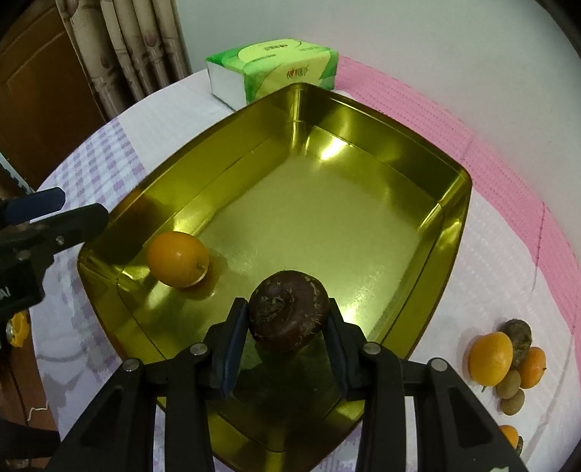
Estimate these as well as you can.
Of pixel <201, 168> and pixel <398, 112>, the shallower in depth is pixel <201, 168>.
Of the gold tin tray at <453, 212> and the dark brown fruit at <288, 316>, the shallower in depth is the dark brown fruit.
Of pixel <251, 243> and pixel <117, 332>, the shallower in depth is pixel <117, 332>.
